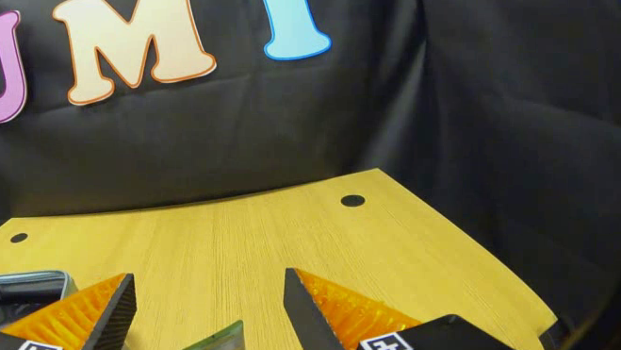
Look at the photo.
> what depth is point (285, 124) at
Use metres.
0.72 metres from the camera.
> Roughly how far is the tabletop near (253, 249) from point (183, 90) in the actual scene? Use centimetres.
About 42 centimetres.
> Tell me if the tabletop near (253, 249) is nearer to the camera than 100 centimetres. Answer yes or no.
yes
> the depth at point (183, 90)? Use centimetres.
Roughly 61 centimetres from the viewpoint.
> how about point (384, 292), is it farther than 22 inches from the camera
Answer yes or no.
no
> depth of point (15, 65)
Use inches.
About 16 inches from the camera.
